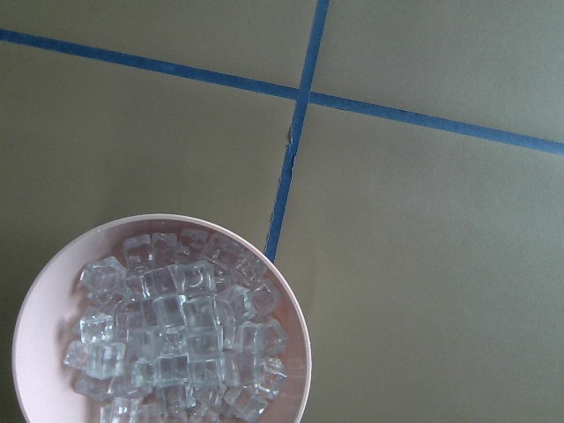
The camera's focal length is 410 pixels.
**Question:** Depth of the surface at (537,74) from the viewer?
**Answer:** 357 millimeters

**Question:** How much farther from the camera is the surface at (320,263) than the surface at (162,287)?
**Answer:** 55 millimeters

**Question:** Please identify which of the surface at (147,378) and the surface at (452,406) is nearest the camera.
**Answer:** the surface at (147,378)

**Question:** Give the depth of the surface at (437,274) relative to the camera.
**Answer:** 366 millimeters

